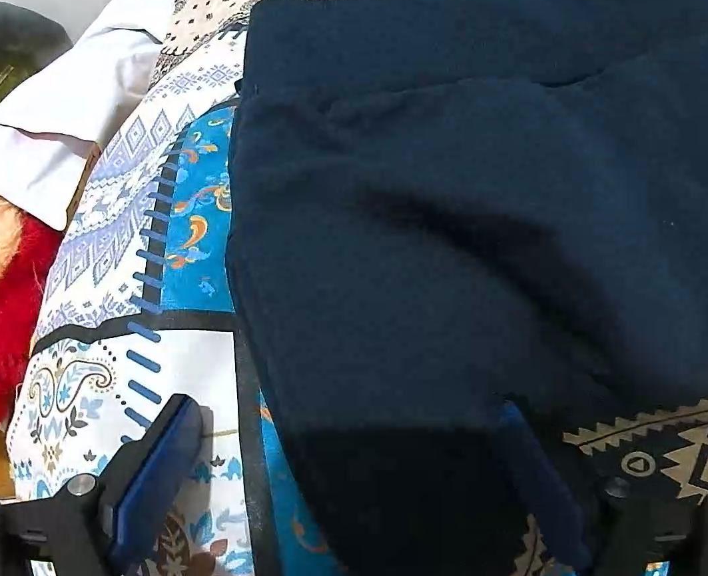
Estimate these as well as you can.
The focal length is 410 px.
(1) What's the range from the camera to the spot at pixel (457, 377)?
A: 4.0 inches
B: 7.6 inches
Solution: A
(2) What's the range from the camera to the spot at pixel (270, 407)?
A: 2.1 inches
B: 4.3 inches
Solution: B
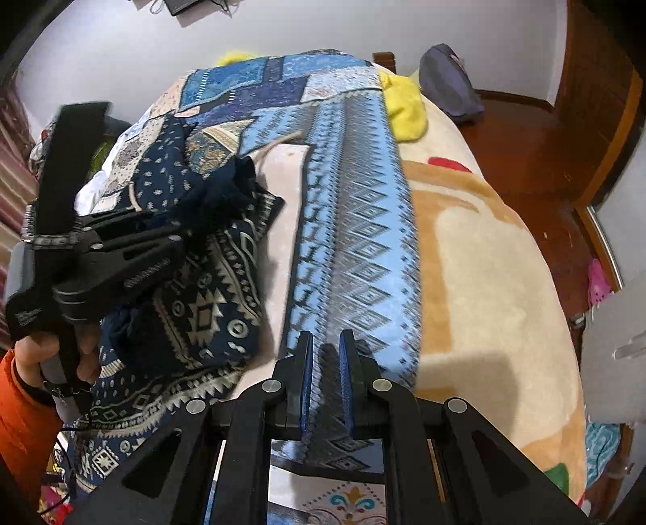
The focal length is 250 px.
(3) What's the range from the camera to the spot at pixel (405, 109)?
A: 10.7 inches
B: 4.0 inches
C: 6.6 inches
D: 2.5 inches
Solution: A
(4) What's the range from the camera to the spot at pixel (480, 289)?
A: 1.6 inches
B: 2.9 inches
C: 9.3 inches
D: 5.2 inches
Solution: D
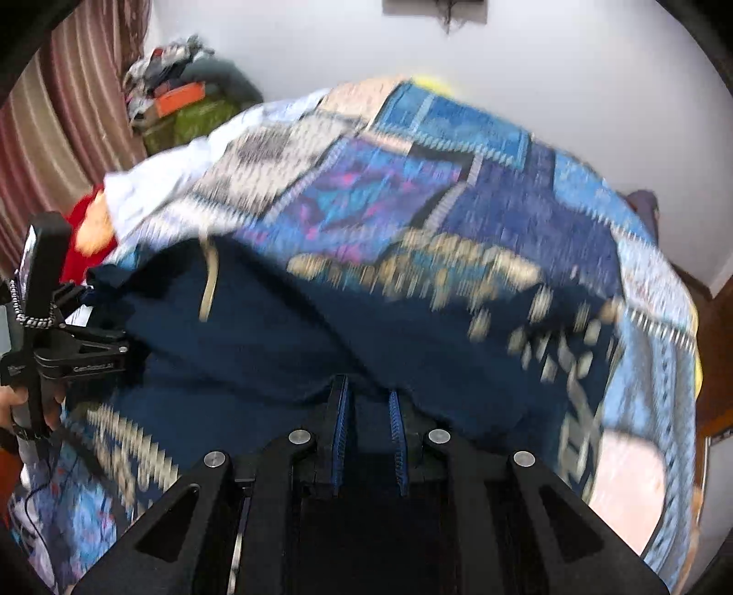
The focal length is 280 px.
(5) What's the range from the camera to the spot at pixel (269, 250)?
A: 50.4 inches
B: 9.8 inches
C: 16.9 inches
D: 29.2 inches
Solution: B
(6) What's the range from the camera to the spot at pixel (190, 186)?
A: 46.8 inches
B: 15.5 inches
C: 26.9 inches
D: 8.9 inches
Solution: B
